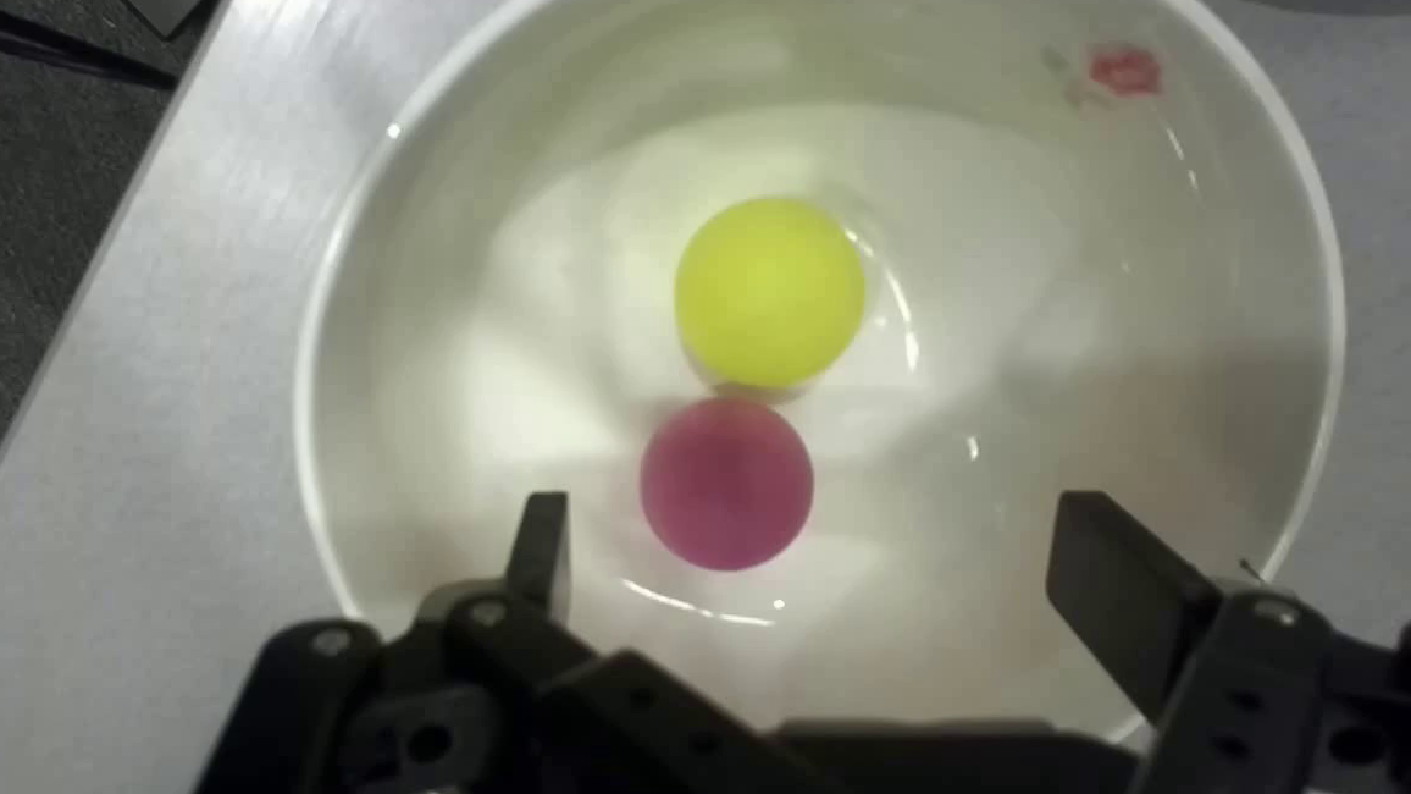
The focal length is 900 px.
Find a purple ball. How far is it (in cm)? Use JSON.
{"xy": [726, 484], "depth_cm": 19.8}
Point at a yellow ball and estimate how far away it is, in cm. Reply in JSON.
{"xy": [770, 293], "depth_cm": 17.3}
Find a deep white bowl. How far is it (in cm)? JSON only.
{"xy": [1069, 210], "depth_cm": 17.9}
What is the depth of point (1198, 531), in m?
0.17
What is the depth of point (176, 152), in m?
0.21
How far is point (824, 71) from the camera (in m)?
0.17
